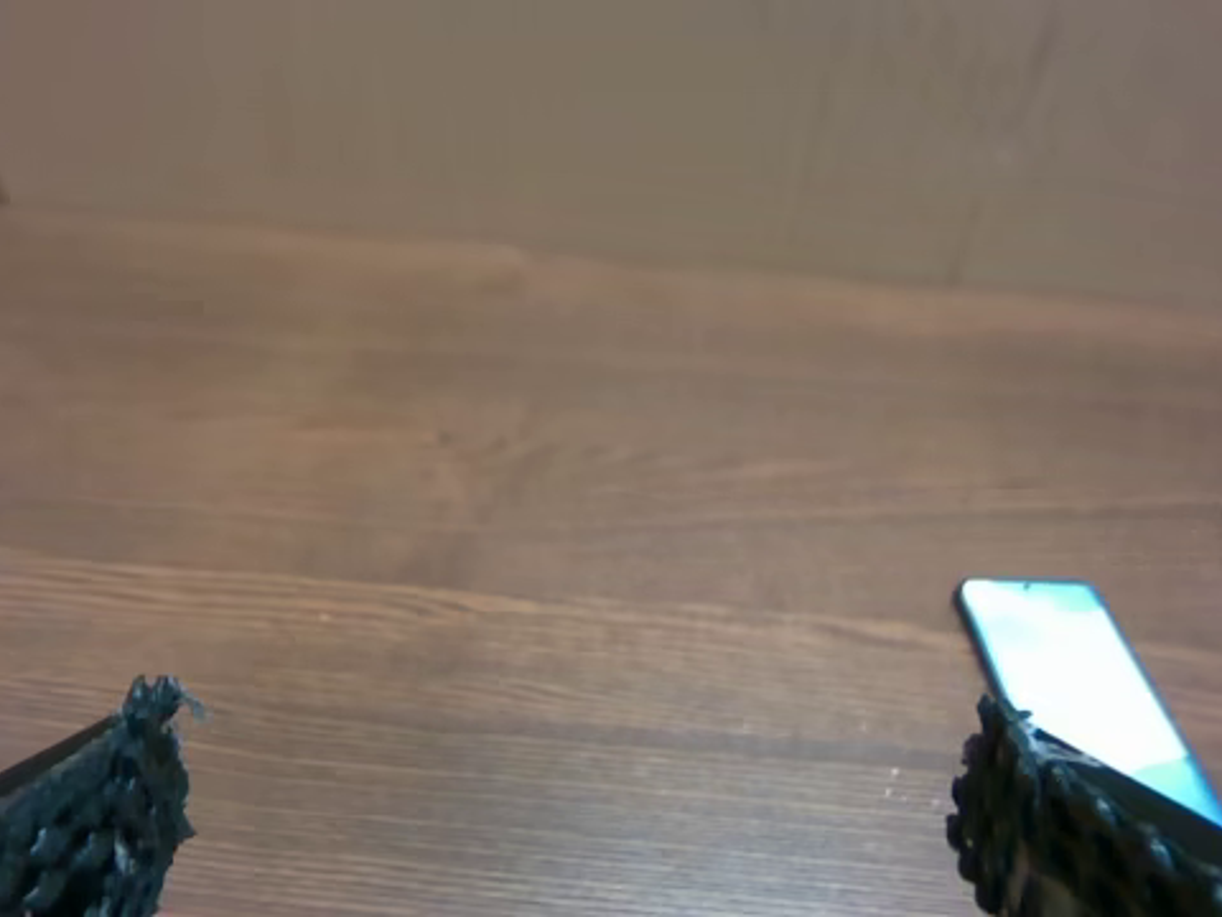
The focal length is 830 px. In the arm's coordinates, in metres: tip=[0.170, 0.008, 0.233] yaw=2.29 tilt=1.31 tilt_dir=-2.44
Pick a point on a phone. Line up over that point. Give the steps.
Phone: at (1065, 668)
Spot straight below the gripper: below the image
Gap right in the image ≈ 0.259 m
Gap up in the image ≈ 0.189 m
Image right, in the arm's axes = (cos(yaw), sin(yaw)) = (cos(2.29), sin(2.29)) = (-0.659, 0.752)
Image up, in the arm's axes = (-sin(yaw), cos(yaw)) = (-0.752, -0.659)
Move = gap right · image right + gap up · image up = 0.259 · (-0.659, 0.752) + 0.189 · (-0.752, -0.659) = (-0.313, 0.070) m
New position = tip + move = (0.170, 0.008) + (-0.313, 0.070) = (-0.143, 0.078) m
Distance to move = √((-0.313)² + 0.070²) = 0.321 m
Lined up already (within 0.02 m)? 0.321 ≥ 0.02, so no
